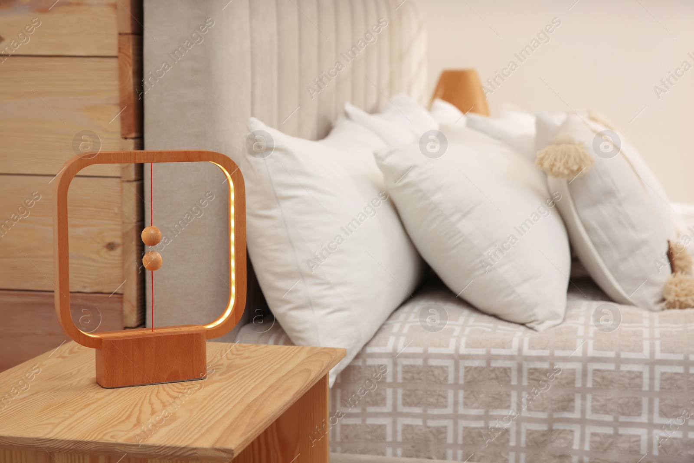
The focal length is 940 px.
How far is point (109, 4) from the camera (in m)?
1.55
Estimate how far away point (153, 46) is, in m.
1.56
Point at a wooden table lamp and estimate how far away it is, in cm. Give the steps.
Position in the image: (153, 341)
Edge pixels: (149, 383), (153, 152)
Size in the image = sqrt((153 - 149)**2 + (383 - 152)**2) = 231 px
Real size ~ 31.0 cm
Depth = focal length * real size / size in the image = 940 * 31.0 / 231 = 126.1 cm
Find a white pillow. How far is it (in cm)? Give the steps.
Position in the image: (327, 236)
Edge pixels: (298, 138), (358, 350)
Size in the image = sqrt((358 - 298)**2 + (350 - 138)**2) = 220 px
Real size ~ 37.3 cm
Depth = focal length * real size / size in the image = 940 * 37.3 / 220 = 159.4 cm
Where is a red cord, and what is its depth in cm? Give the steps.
Position in the image: (152, 223)
Edge pixels: (151, 162), (153, 330)
Size in the image = sqrt((153 - 151)**2 + (330 - 162)**2) = 168 px
Real size ~ 24.9 cm
Depth = focal length * real size / size in the image = 940 * 24.9 / 168 = 139.3 cm
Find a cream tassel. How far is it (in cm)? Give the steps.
Position in the image: (564, 157)
Edge pixels: (536, 157), (594, 160)
Size in the image = sqrt((594 - 536)**2 + (160 - 157)**2) = 58 px
Real size ~ 10.7 cm
Depth = focal length * real size / size in the image = 940 * 10.7 / 58 = 173.4 cm
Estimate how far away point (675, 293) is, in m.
1.71
